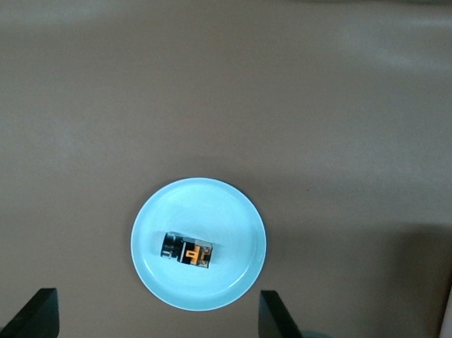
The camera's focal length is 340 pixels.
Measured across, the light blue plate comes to 187 mm.
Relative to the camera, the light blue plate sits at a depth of 482 mm.
